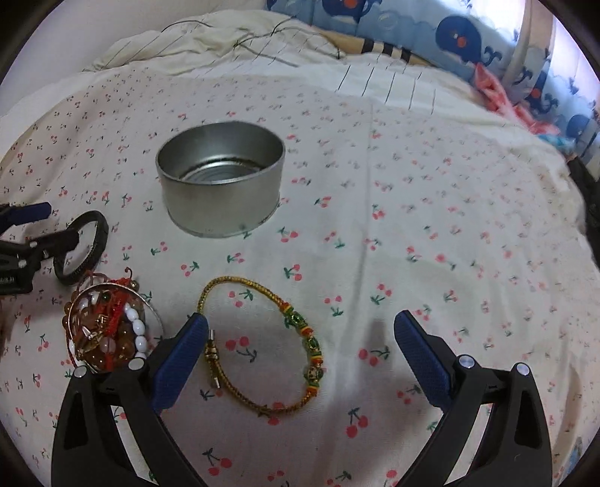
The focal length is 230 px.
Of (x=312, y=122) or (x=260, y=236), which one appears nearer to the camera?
(x=260, y=236)

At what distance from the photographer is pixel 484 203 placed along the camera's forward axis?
0.677ft

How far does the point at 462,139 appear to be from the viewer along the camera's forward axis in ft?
0.984

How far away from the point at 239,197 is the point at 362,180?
0.396 feet

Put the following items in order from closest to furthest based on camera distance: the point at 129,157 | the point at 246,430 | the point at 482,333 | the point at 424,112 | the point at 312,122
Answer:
1. the point at 246,430
2. the point at 482,333
3. the point at 129,157
4. the point at 312,122
5. the point at 424,112

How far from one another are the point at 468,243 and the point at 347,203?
11.6cm

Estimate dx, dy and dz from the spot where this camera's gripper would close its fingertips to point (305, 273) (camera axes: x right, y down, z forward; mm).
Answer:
(2, -22, 17)

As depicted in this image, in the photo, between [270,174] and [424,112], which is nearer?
[270,174]

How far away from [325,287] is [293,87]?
1.302 feet

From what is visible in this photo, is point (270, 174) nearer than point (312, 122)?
Yes

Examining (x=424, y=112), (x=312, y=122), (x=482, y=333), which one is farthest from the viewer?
(x=424, y=112)

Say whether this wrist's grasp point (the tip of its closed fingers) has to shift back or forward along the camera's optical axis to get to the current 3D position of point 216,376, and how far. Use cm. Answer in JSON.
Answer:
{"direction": "back", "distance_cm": 2.2}

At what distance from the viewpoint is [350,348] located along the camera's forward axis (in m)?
0.120

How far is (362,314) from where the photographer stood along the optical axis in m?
0.131

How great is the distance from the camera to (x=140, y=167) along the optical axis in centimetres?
19.3

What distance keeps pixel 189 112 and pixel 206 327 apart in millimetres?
308

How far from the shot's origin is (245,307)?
0.434 ft

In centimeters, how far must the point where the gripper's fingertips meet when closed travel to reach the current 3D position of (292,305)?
0.9

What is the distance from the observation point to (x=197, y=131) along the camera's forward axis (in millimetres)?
169

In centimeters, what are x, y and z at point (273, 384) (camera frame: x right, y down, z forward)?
(-1.5, 7.1, 10.8)

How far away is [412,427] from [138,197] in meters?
0.271

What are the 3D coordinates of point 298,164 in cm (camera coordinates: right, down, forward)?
(-0.3, -8.7, 22.2)

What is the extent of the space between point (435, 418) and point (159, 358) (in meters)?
0.145

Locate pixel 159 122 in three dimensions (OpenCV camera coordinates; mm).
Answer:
(-199, -180, 241)

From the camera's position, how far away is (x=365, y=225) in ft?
0.552

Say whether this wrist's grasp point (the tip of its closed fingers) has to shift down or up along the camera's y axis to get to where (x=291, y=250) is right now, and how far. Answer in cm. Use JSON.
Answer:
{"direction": "up", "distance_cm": 3.7}

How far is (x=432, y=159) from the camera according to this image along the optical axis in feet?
0.831
